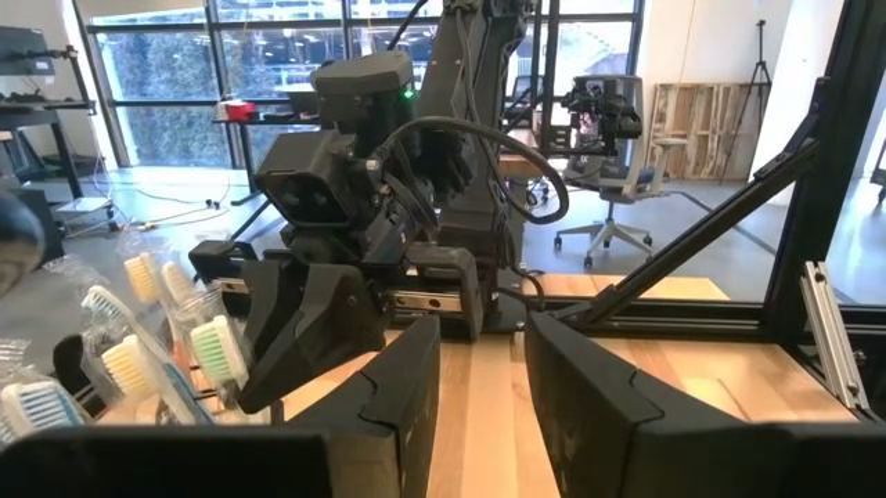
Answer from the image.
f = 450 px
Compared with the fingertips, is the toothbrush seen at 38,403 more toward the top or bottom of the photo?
bottom
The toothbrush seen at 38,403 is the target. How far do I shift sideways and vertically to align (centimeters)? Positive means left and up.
(16, -5)
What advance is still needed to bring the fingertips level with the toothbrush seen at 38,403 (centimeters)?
4
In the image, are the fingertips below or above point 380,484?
above
